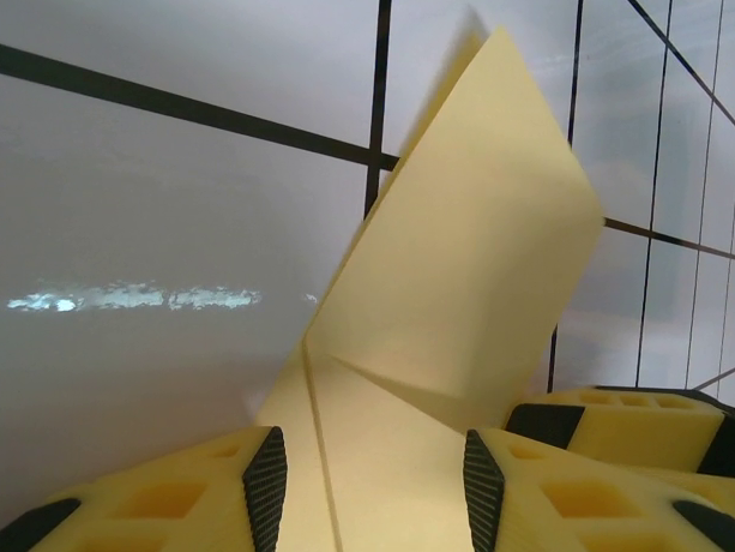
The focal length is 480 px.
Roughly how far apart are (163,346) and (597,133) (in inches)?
7.36

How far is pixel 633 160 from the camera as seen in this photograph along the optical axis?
224 mm

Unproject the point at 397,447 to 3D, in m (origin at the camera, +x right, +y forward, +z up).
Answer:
(0.008, 0.126, -0.045)

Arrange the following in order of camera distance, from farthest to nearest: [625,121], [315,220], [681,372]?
[681,372], [625,121], [315,220]

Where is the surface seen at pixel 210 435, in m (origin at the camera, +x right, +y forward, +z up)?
(-0.030, 0.090, -0.030)

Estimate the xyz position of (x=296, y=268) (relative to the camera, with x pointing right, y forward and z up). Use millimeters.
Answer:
(-15, 100, 2)

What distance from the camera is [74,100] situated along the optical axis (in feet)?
0.234

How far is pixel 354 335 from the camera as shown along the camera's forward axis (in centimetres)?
11.2

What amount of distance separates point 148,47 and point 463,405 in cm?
12.1

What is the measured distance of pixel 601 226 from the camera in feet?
0.666

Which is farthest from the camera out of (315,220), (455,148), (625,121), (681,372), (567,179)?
(681,372)

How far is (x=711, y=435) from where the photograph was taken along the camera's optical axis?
5.57 inches

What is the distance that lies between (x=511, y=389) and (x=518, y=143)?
0.083 meters

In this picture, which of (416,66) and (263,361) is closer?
(263,361)

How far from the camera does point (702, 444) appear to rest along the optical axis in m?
0.142

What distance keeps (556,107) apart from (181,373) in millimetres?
154

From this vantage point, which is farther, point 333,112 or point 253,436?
point 333,112

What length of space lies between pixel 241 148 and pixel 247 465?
5.6cm

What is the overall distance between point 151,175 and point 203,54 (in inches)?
0.94

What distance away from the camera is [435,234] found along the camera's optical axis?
5.11 inches

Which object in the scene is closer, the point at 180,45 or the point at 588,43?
the point at 180,45

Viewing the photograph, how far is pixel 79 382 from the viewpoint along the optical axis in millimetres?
74

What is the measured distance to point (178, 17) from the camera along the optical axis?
3.16 inches
